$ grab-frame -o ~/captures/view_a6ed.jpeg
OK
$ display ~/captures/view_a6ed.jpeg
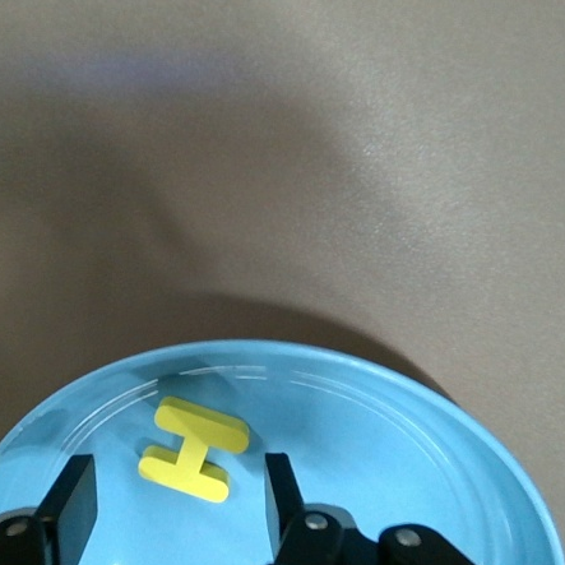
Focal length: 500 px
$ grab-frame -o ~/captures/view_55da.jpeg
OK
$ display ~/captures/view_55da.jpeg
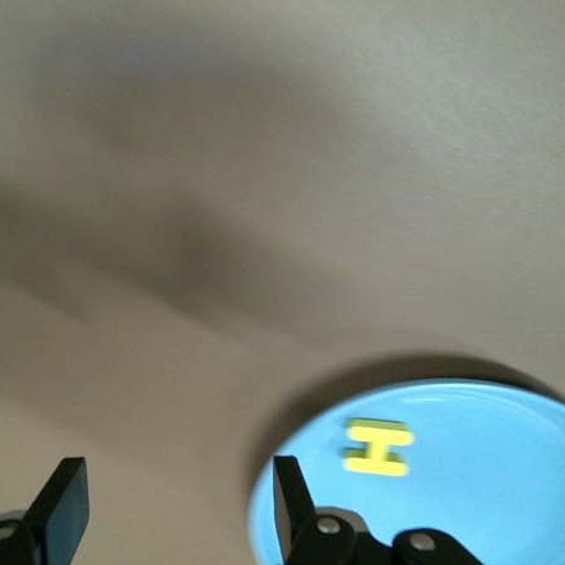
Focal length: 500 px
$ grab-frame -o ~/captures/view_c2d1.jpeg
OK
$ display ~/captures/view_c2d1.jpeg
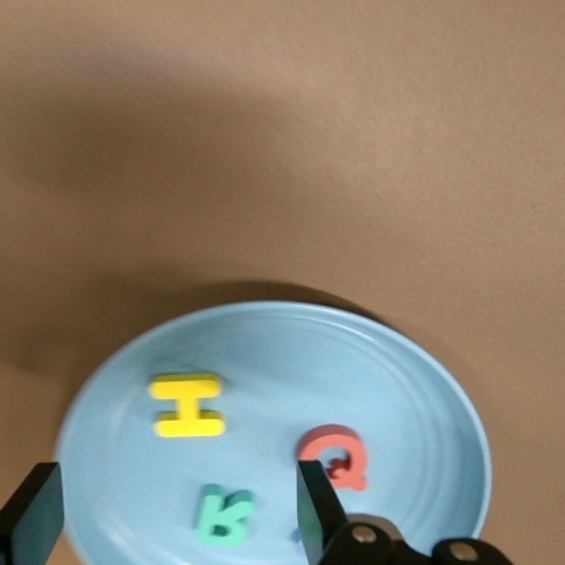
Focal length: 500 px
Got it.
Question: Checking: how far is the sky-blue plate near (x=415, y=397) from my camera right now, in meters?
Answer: ~0.226 m

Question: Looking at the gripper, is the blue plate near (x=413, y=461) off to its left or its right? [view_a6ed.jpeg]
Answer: right

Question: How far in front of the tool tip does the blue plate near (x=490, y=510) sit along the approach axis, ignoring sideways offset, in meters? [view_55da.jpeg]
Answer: ~0.099 m

